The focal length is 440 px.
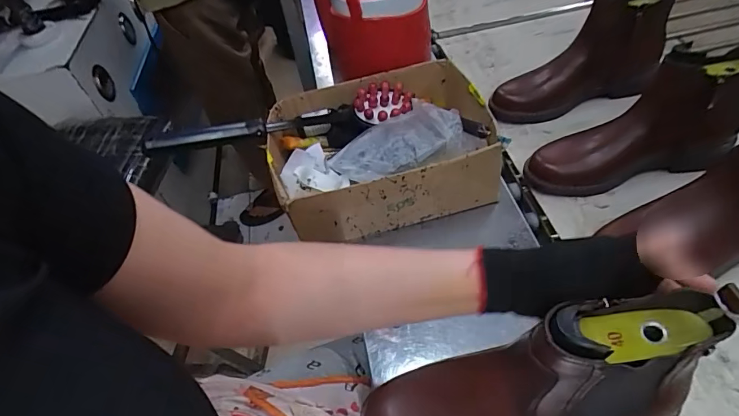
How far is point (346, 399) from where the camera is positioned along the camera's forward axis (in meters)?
0.464

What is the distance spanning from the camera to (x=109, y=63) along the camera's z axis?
121.7 cm

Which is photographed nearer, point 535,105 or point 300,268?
point 300,268

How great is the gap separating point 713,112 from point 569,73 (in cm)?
19.5

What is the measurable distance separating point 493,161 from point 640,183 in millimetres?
221

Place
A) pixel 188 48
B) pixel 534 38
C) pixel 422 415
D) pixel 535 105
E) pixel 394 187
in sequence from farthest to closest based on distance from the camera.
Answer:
pixel 188 48, pixel 534 38, pixel 535 105, pixel 394 187, pixel 422 415

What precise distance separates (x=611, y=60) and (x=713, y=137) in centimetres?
18.4

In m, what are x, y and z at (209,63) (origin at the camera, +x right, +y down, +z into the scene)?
(-0.390, -0.353, 1.084)

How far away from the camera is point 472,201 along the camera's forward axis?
0.566 meters

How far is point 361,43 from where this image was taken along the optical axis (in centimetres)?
69.1

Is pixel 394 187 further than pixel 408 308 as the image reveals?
Yes

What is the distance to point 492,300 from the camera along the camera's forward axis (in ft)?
1.119

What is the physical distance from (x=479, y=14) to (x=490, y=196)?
0.582 metres

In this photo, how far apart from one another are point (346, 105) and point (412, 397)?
0.400 metres

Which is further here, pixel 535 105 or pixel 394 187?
pixel 535 105

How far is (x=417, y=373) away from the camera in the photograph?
412mm

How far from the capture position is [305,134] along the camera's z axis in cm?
62.4

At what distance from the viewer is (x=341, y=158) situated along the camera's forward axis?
1.788ft

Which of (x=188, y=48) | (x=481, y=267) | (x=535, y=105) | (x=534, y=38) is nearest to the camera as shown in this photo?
(x=481, y=267)

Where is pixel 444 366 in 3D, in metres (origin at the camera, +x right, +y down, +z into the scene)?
(0.068, 0.143, 0.399)

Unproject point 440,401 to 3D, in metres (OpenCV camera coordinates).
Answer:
(0.061, 0.165, 0.379)

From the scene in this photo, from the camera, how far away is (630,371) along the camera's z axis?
29.4cm

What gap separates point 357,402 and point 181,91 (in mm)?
1069
